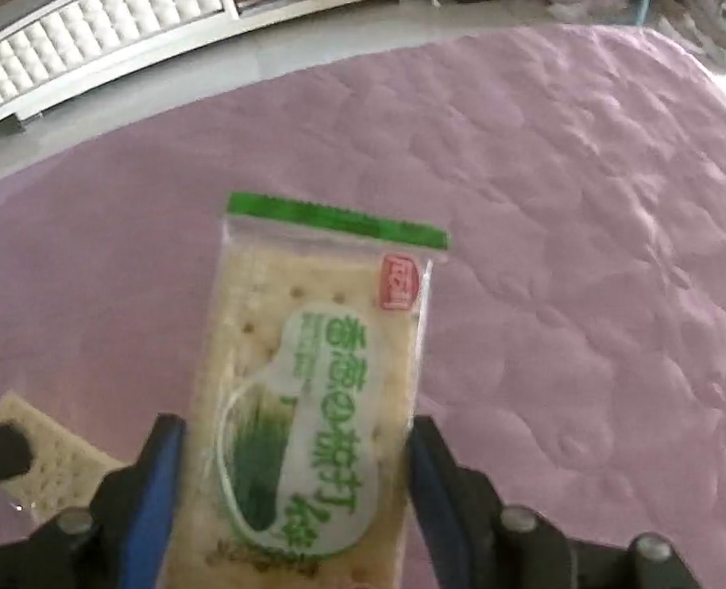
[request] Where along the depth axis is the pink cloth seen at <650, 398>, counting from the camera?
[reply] The pink cloth seen at <650, 398> is at a depth of 16.4 cm.
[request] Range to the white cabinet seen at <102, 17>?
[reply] Along the camera's viewing axis, the white cabinet seen at <102, 17> is 105.7 cm out.
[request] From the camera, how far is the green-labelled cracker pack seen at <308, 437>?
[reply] Measured from the camera, the green-labelled cracker pack seen at <308, 437> is 10.7 cm away.
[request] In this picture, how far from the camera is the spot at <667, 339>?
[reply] The camera sees the spot at <667, 339> at a depth of 17.6 cm.
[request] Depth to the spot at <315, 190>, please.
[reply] In this image, the depth of the spot at <315, 190> is roughly 24.5 cm.
